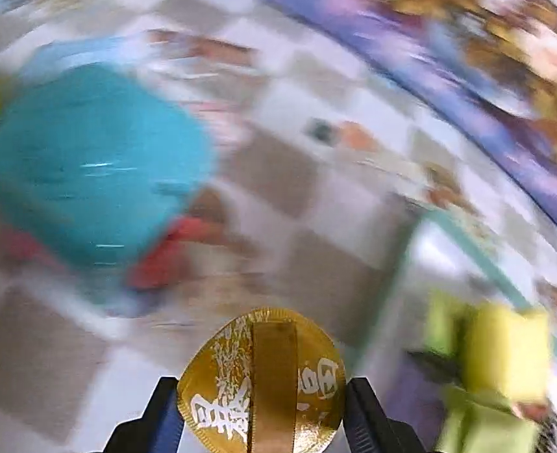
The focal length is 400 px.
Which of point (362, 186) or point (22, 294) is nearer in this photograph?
point (22, 294)

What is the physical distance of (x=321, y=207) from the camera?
11.05 inches

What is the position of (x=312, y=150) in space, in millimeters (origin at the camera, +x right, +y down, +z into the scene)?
(26, -59, 303)

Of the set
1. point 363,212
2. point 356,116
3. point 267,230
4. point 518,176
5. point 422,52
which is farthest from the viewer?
point 518,176

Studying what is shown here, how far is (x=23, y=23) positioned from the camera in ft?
0.833

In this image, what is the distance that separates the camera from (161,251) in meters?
0.172

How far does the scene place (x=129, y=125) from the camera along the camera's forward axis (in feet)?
0.470

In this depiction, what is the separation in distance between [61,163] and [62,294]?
0.298 ft

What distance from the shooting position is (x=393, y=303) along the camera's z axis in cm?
26.7

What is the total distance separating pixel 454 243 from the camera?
301mm

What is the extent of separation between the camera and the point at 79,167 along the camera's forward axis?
0.128 meters

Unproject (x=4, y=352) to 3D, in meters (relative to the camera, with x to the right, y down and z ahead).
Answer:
(-0.138, 0.059, 0.159)

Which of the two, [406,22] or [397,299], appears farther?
[406,22]

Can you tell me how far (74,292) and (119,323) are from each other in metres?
0.030

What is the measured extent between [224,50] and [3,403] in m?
0.306

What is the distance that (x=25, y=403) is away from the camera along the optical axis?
0.152 metres

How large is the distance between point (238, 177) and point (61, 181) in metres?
0.149

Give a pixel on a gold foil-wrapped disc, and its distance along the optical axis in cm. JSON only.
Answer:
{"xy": [261, 396], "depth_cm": 10.5}
